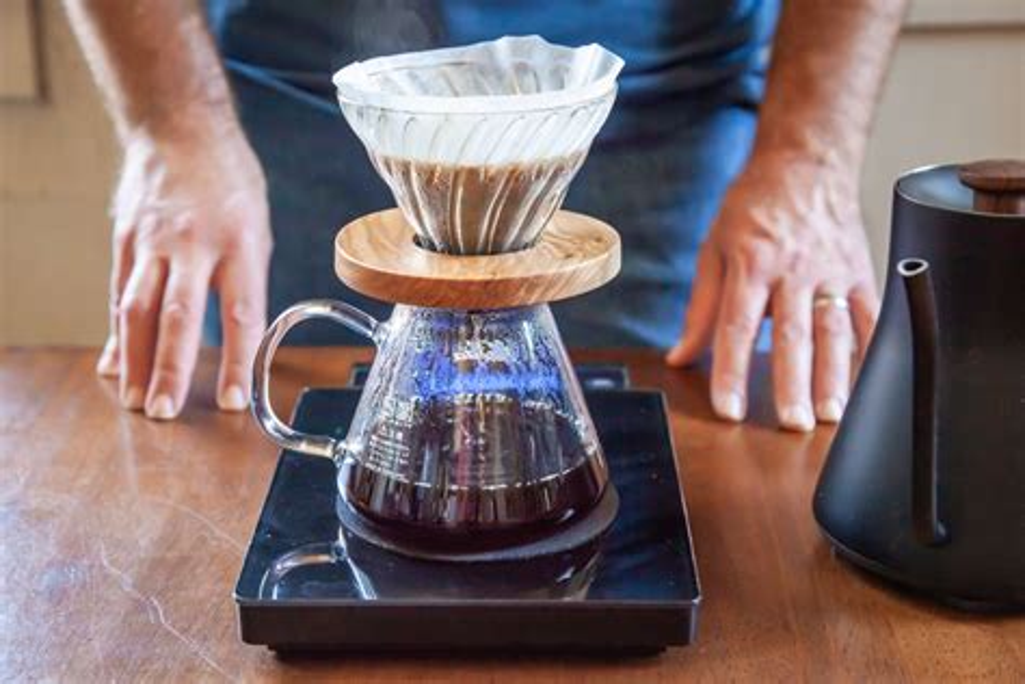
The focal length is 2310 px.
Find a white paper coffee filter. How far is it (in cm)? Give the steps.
Position in the image: (481, 100)
Opposite edges: (342, 109), (615, 91)
Span in pixels = √((615 − 342)² + (109 − 91)²) = 274 px
True span ≈ 11.1 cm
Depth = focal length × true span / span in pixels = 2310 × 11.1 / 274 = 93.6 cm
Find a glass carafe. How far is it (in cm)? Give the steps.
Position in the image: (457, 423)
Opposite edges: (258, 366), (604, 462)
Span in pixels = √((604 − 258)² + (462 − 366)²) = 359 px
True span ≈ 15.3 cm
Depth = focal length × true span / span in pixels = 2310 × 15.3 / 359 = 98.4 cm
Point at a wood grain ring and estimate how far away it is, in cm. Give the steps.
Position in the image: (474, 275)
Opposite edges: (336, 265), (619, 265)
Span in pixels = 619 − 336 = 283 px
True span ≈ 11.5 cm
Depth = focal length × true span / span in pixels = 2310 × 11.5 / 283 = 93.9 cm
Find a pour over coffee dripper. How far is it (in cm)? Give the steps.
Position in the image: (466, 293)
Opposite edges: (448, 544), (487, 46)
Span in pixels = √((487 − 448)² + (544 − 46)²) = 500 px
True span ≈ 21.1 cm
Depth = focal length × true span / span in pixels = 2310 × 21.1 / 500 = 97.5 cm
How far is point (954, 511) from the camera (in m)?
0.951
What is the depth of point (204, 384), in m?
1.247
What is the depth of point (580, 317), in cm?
146.4
